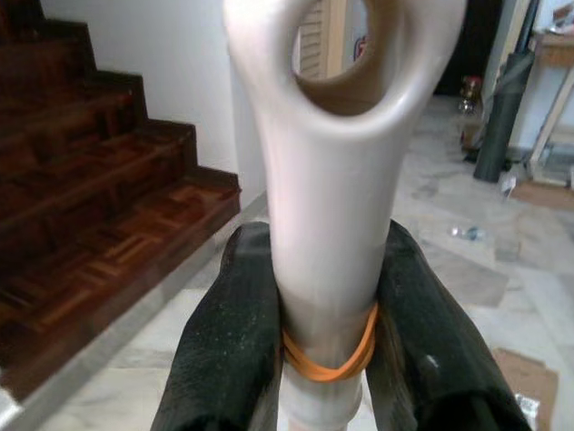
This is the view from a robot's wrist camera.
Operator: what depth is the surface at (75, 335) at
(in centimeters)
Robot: 86.2 centimeters
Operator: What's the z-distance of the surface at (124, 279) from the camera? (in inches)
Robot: 38.2 inches
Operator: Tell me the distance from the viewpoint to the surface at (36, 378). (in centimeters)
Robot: 80.6 centimeters
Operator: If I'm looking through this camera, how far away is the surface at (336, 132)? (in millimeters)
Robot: 76 millimeters
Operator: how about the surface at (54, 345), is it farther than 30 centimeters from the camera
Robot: yep
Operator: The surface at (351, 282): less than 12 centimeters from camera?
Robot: yep
